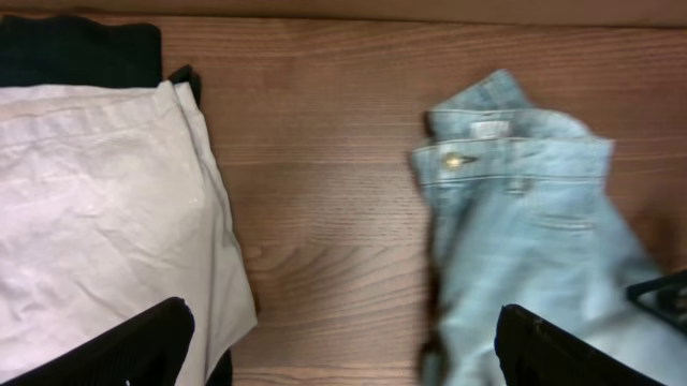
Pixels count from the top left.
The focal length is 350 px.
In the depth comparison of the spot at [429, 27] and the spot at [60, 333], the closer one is the spot at [60, 333].
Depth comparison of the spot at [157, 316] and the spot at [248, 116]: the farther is the spot at [248, 116].
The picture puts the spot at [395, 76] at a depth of 392mm.
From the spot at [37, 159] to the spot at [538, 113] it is 499mm.
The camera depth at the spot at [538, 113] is 361mm.
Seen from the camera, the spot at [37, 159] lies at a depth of 328mm.
